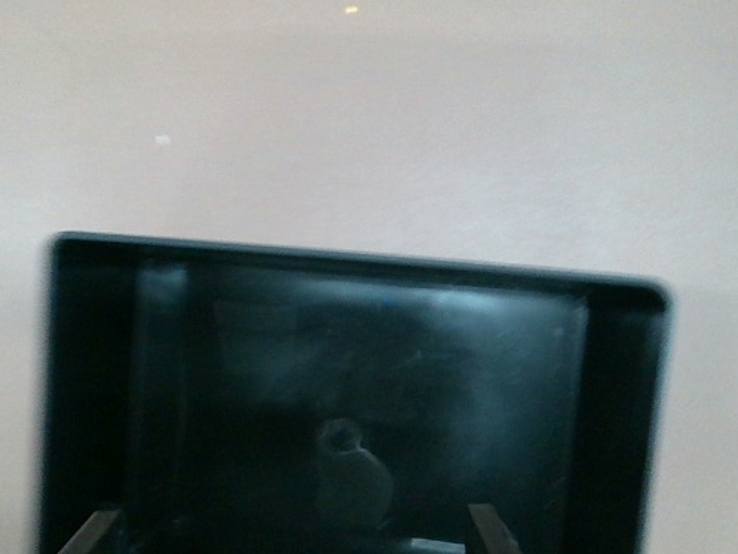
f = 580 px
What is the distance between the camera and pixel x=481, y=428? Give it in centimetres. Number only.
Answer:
38.0
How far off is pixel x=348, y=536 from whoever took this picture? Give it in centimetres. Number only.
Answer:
38.2
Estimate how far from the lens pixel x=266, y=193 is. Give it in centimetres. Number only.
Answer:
39.4
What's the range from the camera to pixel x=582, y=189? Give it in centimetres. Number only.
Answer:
38.2
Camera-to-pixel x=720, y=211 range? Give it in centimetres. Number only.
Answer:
37.7
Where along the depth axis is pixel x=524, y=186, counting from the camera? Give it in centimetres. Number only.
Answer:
38.4
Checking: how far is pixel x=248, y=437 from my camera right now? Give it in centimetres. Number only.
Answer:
38.7
